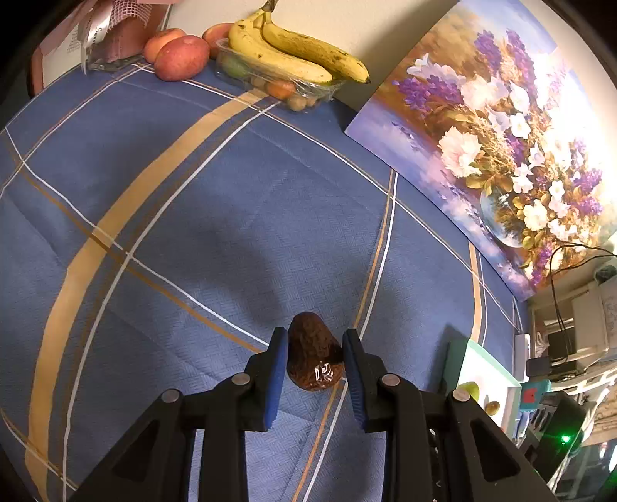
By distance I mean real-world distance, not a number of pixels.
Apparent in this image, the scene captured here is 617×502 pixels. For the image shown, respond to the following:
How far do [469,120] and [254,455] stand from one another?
0.443 m

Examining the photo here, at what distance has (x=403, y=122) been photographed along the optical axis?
262 mm

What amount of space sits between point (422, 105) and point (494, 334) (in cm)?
39.0

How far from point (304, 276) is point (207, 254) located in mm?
81

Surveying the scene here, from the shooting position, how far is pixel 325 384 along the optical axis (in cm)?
11.8

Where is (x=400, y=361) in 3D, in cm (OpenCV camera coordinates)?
(8.9, 9.1, 21.6)

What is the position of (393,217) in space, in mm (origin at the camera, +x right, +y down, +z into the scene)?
(100, -67, 274)

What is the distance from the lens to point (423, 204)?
32.5 cm

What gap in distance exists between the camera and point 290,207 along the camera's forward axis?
0.213 metres

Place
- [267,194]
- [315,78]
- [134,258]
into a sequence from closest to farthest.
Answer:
[134,258]
[267,194]
[315,78]

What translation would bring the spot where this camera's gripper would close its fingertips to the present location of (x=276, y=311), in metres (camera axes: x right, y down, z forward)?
(-0.027, -0.004, 0.048)

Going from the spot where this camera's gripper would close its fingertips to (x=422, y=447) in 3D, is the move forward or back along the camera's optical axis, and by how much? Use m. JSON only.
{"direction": "back", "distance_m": 0.087}

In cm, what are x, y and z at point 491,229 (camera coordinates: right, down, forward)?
(32.8, -7.6, 33.8)

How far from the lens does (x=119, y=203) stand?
0.465 feet

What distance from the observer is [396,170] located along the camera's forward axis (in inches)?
12.60

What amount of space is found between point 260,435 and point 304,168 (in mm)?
252

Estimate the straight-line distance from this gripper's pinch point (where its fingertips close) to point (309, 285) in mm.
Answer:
71

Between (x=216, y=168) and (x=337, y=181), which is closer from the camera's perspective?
(x=216, y=168)

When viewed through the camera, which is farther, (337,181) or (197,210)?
(337,181)

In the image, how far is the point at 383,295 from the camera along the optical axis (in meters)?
0.229

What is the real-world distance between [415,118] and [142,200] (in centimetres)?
33.3

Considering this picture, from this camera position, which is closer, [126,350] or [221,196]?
[126,350]

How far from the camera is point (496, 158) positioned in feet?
0.811

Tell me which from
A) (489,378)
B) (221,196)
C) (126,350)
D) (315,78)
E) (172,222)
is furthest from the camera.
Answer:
(489,378)

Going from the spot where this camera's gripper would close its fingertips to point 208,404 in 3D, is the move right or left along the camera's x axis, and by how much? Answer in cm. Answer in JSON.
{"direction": "left", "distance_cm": 3.5}

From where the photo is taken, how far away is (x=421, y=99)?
0.750 feet

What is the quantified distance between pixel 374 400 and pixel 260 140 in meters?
0.252
